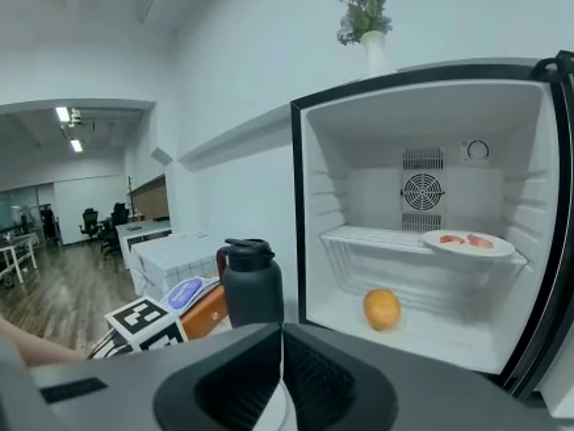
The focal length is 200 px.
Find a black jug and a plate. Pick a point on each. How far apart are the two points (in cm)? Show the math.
Black jug: pixel (251, 280), depth ≈ 39.4 cm
Plate: pixel (428, 235), depth ≈ 30.8 cm
Offset in the image plane ≈ 33.7 cm
Depth offset = 39.4 − 30.8 = 8.6 cm
Distance = √(offset in the image plane² + depth offset²) = √(33.7² + 8.6²) = 34.8 cm
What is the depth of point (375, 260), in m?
0.503
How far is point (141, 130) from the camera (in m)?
2.995
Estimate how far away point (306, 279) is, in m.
0.390
